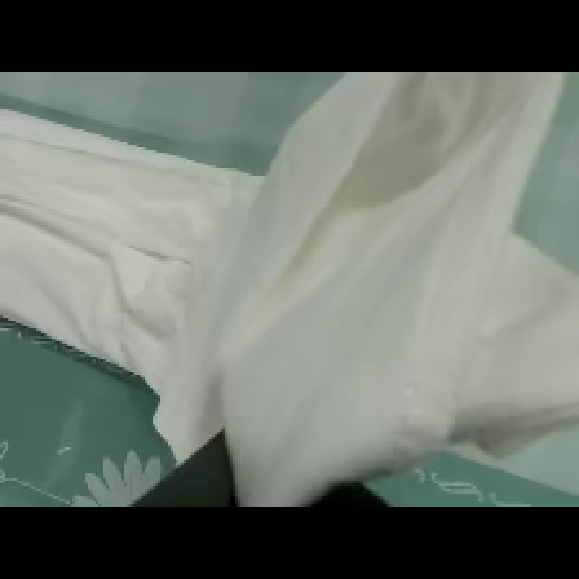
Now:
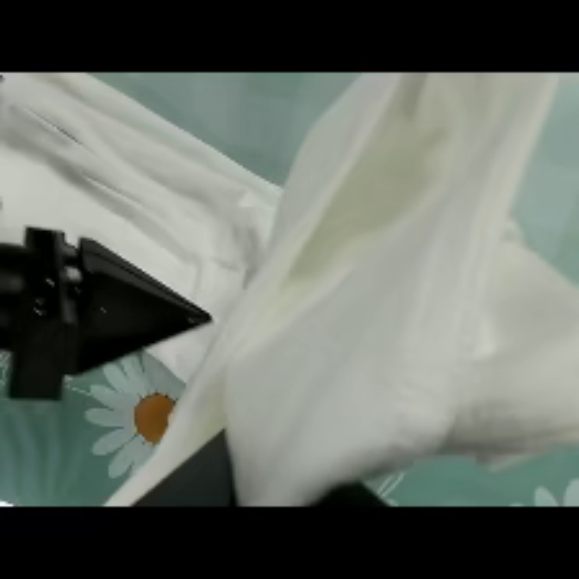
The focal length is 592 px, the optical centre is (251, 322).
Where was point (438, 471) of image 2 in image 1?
out of view
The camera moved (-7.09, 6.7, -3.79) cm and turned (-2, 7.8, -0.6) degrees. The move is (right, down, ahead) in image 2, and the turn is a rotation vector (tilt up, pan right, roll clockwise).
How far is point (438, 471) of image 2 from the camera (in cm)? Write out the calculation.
Same point in image 1: out of view, so can't triangulate
Estimated depth ≈ 41.8 cm
